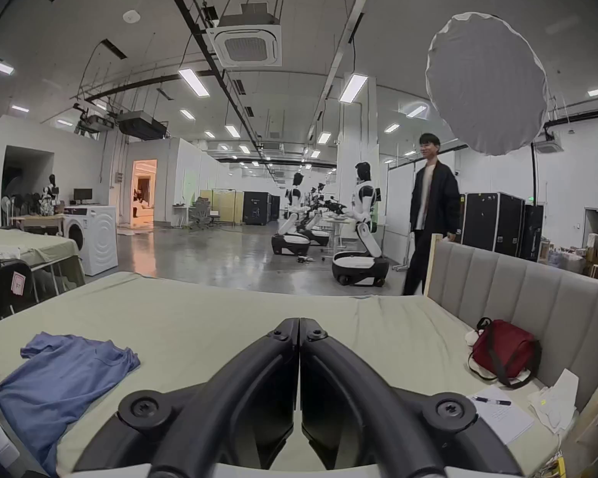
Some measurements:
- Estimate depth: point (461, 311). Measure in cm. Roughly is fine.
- Approx. 82 cm.
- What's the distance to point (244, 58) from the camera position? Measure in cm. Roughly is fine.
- Approx. 256 cm.
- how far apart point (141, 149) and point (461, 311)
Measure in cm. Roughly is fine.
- Approx. 885 cm.
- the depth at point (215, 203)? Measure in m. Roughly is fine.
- Approx. 7.57 m.
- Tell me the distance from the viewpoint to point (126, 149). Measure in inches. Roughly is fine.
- Approx. 227 in.
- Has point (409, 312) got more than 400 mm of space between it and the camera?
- Yes.
